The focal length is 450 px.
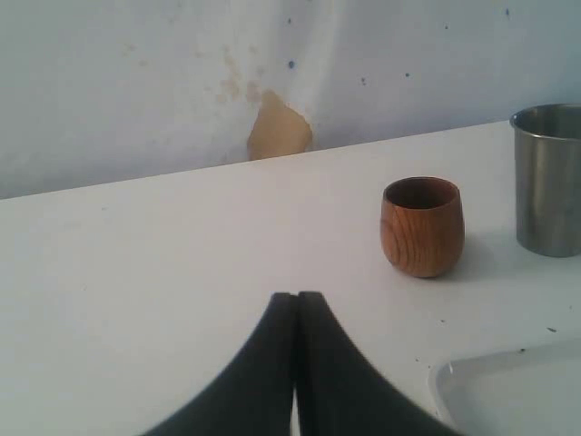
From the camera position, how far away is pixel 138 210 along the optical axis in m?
0.628

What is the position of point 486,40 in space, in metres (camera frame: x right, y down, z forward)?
(0.307, -0.245, 0.703)

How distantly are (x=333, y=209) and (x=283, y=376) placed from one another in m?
0.480

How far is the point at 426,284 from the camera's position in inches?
16.06

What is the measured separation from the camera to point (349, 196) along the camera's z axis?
22.79 inches

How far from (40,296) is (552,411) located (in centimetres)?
47.1

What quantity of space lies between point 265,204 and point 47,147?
0.402 meters

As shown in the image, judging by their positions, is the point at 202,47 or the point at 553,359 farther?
the point at 202,47

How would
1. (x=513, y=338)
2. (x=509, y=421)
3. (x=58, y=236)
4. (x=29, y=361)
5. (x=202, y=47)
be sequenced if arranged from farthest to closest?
(x=202, y=47) → (x=58, y=236) → (x=29, y=361) → (x=513, y=338) → (x=509, y=421)

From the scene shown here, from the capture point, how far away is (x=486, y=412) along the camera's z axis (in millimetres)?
288

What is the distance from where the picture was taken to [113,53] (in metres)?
0.677

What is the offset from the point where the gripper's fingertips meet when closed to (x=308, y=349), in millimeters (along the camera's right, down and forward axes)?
(2, -2, -31)

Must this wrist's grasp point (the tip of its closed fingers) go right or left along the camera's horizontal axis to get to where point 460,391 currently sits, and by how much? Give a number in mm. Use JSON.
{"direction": "right", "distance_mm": 114}

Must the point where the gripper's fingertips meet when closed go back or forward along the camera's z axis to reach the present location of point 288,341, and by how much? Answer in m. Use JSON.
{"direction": "back", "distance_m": 0.031}

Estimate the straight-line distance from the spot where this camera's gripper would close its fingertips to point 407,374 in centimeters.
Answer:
24.2

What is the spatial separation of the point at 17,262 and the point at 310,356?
57.0cm

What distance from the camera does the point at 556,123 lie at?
41.4cm

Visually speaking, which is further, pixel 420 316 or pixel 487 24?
pixel 487 24

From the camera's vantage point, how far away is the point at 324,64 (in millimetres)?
706

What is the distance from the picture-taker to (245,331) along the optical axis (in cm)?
38.8

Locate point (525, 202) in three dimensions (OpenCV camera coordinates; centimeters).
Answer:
(21.2, 0.4, 40.5)

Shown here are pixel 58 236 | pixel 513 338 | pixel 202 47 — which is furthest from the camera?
pixel 202 47

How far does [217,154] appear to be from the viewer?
763 mm

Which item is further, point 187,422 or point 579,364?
point 579,364

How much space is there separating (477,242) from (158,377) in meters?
0.324

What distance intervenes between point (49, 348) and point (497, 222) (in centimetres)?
45.5

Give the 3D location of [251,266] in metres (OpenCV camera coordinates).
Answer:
(-0.039, 0.072, 0.470)
